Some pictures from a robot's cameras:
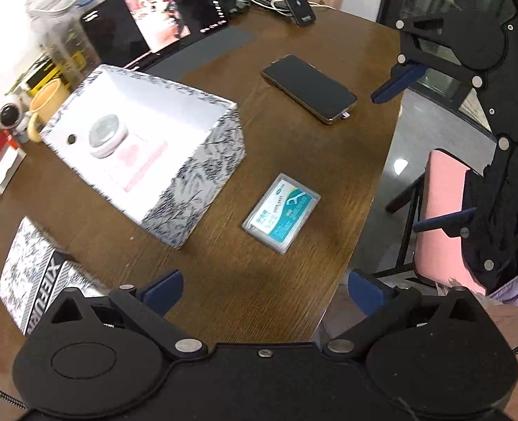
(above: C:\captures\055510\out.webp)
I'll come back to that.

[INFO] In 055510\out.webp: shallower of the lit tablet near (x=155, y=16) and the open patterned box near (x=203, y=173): open patterned box
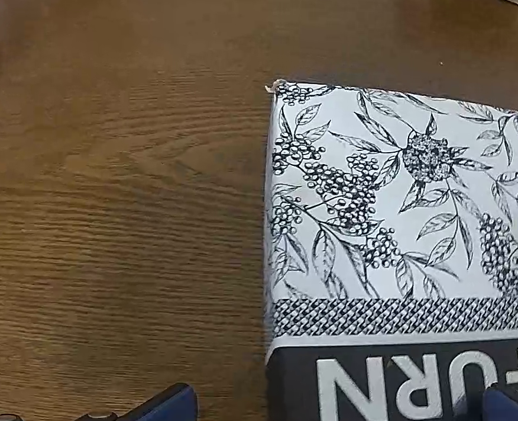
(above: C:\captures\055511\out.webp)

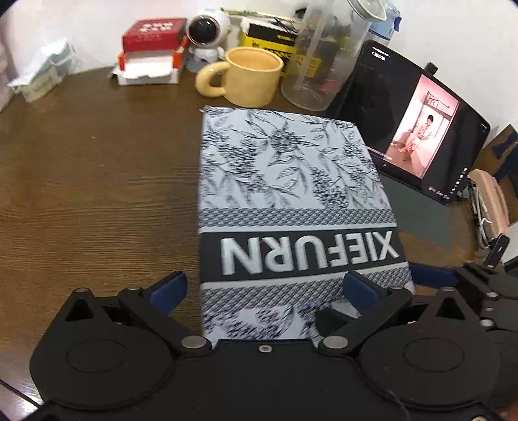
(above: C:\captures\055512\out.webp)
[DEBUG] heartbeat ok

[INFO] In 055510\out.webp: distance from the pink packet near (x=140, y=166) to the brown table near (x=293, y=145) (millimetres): 218
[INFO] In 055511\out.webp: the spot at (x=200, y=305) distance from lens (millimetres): 168
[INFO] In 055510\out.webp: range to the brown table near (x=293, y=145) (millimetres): 340
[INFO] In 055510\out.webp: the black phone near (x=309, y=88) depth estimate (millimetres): 366
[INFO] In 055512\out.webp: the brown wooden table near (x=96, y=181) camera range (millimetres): 233
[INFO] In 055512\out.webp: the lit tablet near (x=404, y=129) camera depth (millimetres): 335
